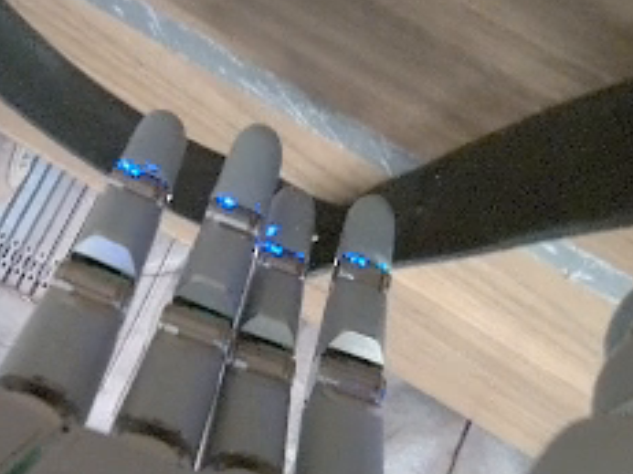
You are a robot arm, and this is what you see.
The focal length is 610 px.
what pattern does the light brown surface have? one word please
woodgrain
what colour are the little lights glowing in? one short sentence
the little lights are glowing blue.
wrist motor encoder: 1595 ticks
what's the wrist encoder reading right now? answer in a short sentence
the wrist motor encoder reads 1595 ticks.
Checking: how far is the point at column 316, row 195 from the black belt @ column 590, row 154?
~14.4 centimetres.
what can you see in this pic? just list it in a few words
grey robot fingers, black strap, wooden surface, pale floor
